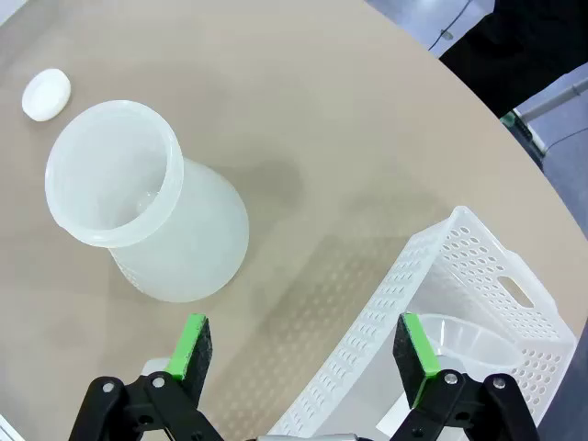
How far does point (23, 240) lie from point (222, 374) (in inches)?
8.42

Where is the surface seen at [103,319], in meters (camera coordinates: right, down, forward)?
(-0.157, 0.076, 0.233)

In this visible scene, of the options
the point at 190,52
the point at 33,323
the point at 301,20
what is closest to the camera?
the point at 33,323

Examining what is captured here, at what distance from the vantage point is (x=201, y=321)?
124mm

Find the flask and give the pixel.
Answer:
(146,211)

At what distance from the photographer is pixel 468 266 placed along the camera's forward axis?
265 mm

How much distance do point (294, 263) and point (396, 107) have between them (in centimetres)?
18.1

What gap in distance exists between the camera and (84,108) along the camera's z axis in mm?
249

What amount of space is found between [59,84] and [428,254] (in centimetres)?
35.0

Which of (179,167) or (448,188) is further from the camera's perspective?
(448,188)

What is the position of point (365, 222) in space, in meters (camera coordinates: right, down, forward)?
(0.060, -0.003, 0.281)

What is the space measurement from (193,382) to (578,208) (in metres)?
2.101

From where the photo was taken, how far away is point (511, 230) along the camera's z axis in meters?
0.312

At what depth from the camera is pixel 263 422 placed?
0.244m

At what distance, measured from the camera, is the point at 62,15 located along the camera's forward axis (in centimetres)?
25.3

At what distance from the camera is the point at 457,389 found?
0.081 meters

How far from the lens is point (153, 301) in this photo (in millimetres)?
243

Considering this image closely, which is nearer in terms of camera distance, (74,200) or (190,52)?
(74,200)
